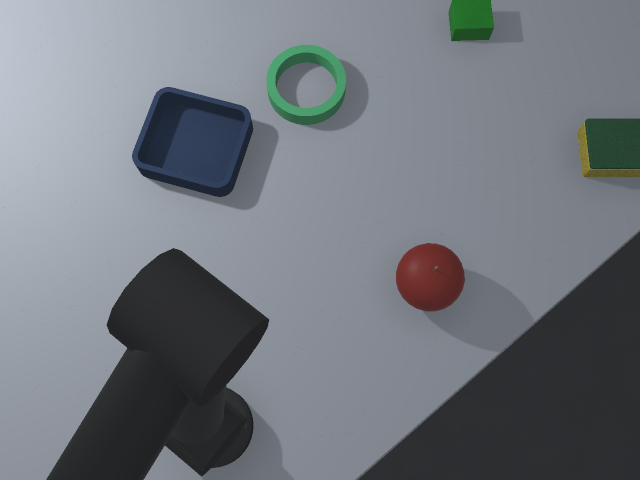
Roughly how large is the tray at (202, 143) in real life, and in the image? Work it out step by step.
Physical size ≈ 12.5 cm
Edge pixels: (142, 127), (244, 155)
Size in pixels = √((244 - 142)² + (155 - 127)²) = 106 px
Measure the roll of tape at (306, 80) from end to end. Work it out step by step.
Physical size ≈ 10.1 cm
Edge pixels: (306, 45), (306, 124)
Size in pixels = 124 - 45 = 79 px
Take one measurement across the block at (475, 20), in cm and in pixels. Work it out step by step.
Physical size ≈ 5.3 cm
Edge pixels: (449, 20), (492, 20)
Size in pixels = 492 - 449 = 43 px
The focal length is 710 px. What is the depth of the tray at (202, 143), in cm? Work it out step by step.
Distance from the camera = focal length × physical size / size in pixels = 710 × 12.5 / 106 = 83.7 cm
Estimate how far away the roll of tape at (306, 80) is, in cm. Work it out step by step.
Distance from the camera = focal length × physical size / size in pixels = 710 × 10.1 / 79 = 90.8 cm
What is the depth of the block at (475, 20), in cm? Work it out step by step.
Distance from the camera = focal length × physical size / size in pixels = 710 × 5.3 / 43 = 87.5 cm
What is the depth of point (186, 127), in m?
0.874
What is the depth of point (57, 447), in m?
0.770
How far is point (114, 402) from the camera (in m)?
0.404
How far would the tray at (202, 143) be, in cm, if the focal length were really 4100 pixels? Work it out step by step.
Distance from the camera = focal length × physical size / size in pixels = 4100 × 12.5 / 106 = 483.5 cm
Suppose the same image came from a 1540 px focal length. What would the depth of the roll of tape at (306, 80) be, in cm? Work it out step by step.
Distance from the camera = focal length × physical size / size in pixels = 1540 × 10.1 / 79 = 196.9 cm
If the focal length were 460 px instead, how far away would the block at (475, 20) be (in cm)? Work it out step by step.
Distance from the camera = focal length × physical size / size in pixels = 460 × 5.3 / 43 = 56.7 cm
